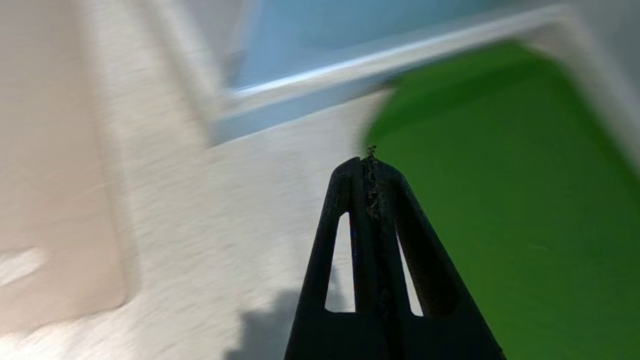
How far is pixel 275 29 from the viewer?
288mm

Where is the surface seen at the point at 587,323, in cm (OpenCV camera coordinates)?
(22.2, 11.9, 37.7)

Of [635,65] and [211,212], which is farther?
[635,65]

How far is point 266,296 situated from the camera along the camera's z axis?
12.79 inches

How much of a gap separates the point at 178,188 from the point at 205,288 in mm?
75

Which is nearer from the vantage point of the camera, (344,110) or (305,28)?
(305,28)

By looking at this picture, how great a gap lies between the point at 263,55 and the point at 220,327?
18.3 cm

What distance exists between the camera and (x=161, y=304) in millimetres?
300

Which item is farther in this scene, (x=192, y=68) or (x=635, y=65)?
(x=635, y=65)

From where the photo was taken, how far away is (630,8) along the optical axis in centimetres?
48.8

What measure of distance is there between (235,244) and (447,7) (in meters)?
0.261

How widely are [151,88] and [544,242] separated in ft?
1.188

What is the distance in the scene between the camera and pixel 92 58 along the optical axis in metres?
0.350

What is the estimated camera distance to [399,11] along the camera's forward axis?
350 mm

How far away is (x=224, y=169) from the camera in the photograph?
13.90 inches

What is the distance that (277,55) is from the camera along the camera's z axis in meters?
0.316

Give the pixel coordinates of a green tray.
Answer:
(542, 252)

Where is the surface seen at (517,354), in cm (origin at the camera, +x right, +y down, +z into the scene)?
(15.2, 13.5, 35.0)
